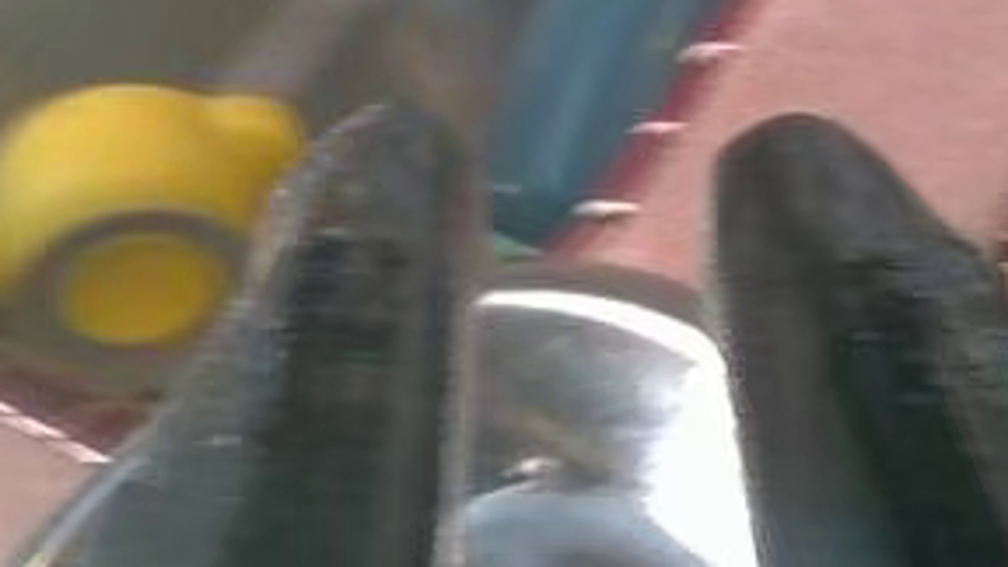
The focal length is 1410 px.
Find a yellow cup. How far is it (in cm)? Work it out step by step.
Location: (113, 218)
Edges: (74, 338), (153, 85)
Size in the image = sqrt((153 - 74)^2 + (338 - 85)^2) = 265 px
Physical size: about 9.6 cm
Depth = focal length * physical size / size in the image = 1410 * 9.6 / 265 = 51.1 cm
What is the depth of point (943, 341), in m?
0.071
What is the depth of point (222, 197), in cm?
51.4
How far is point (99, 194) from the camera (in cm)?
49.6
